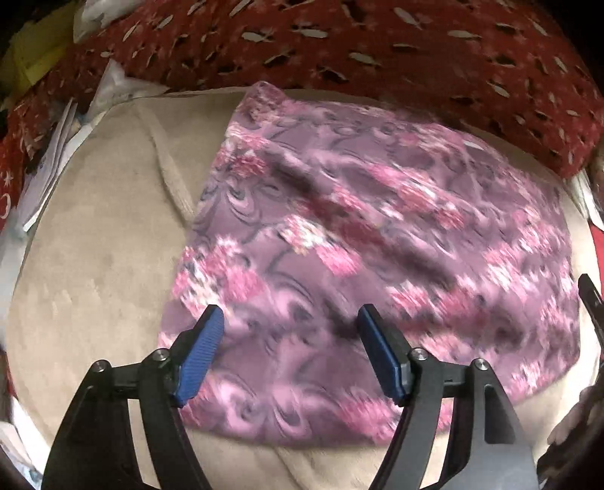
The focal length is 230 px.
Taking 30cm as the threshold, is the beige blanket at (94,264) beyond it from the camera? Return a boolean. False
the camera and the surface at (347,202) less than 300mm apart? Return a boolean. True
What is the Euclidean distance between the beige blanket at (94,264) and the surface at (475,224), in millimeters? ~330mm
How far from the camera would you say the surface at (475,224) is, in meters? Its depth is about 0.143m.
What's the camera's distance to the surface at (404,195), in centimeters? Roughly 14.7cm from the viewpoint.
